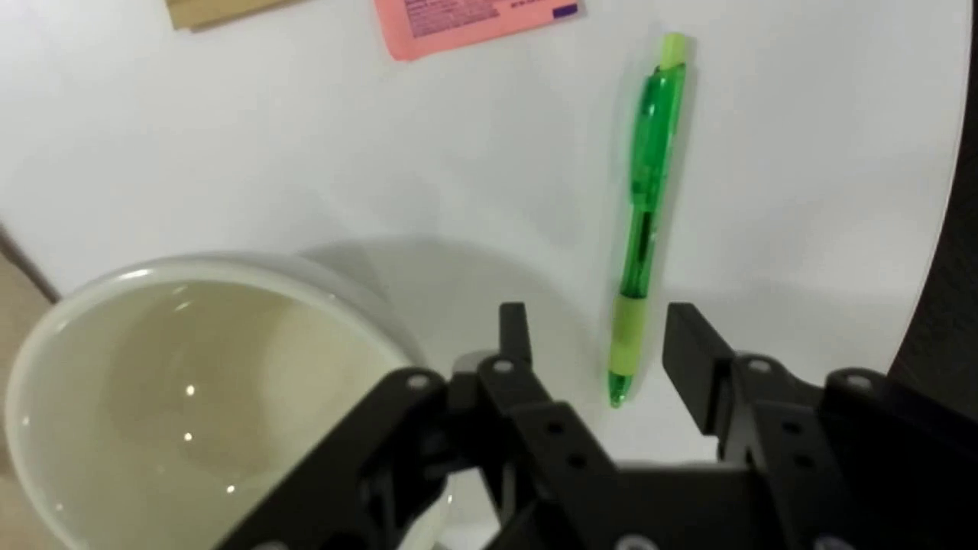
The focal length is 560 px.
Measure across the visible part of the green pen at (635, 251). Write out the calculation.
Physical size ~ 14.3 cm
Edges: (611, 405), (670, 34)
Size in pixels = sqrt((670 - 611)**2 + (405 - 34)**2) = 376 px
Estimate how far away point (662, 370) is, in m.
0.235
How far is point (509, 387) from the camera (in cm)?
11.7
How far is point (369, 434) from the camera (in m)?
0.101
